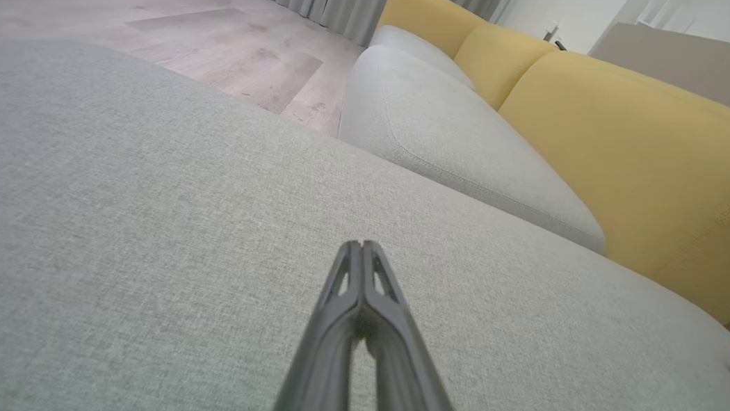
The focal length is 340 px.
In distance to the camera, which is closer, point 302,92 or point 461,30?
point 302,92

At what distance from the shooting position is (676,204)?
0.672 meters

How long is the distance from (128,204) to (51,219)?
34 millimetres

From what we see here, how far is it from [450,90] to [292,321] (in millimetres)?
1050

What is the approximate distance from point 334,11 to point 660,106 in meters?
3.122

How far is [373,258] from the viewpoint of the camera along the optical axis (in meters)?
0.095

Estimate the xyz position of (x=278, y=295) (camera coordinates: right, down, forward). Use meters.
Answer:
(-0.045, 0.047, 0.174)

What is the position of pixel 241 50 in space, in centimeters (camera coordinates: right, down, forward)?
(-61.2, -76.7, 169.2)

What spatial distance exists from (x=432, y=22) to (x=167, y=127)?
8.985 ft

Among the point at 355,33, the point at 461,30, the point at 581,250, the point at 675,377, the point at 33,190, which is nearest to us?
the point at 33,190

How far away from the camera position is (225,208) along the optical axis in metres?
0.208

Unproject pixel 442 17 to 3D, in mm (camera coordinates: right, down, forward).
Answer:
(566, -1383, 2548)

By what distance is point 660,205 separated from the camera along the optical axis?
699 millimetres

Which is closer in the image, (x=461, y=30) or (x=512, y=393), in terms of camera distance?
(x=512, y=393)

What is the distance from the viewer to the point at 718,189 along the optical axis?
0.615 metres

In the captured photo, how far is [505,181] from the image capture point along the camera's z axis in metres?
0.652

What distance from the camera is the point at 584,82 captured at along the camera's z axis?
111.7 centimetres

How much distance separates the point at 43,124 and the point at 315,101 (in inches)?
56.52

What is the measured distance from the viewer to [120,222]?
0.169 metres

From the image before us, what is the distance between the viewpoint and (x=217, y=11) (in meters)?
2.088

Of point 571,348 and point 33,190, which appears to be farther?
point 571,348

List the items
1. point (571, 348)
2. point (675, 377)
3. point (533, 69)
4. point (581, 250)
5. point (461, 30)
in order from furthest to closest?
point (461, 30)
point (533, 69)
point (581, 250)
point (675, 377)
point (571, 348)

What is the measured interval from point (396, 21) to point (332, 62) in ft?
2.262
